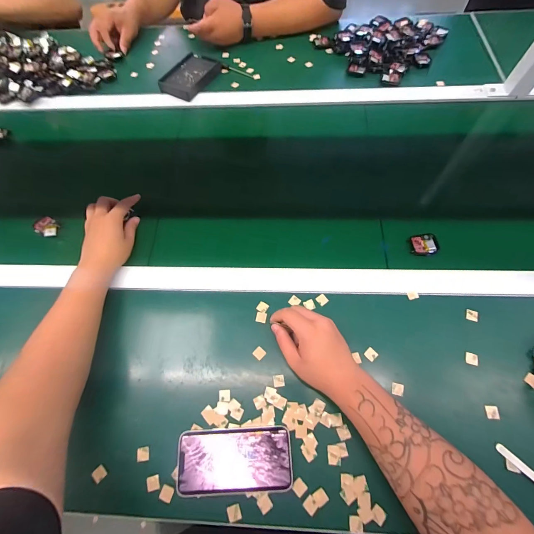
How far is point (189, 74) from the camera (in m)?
0.658
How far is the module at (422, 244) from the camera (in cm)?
46.5
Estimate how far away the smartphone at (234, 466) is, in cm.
36.1
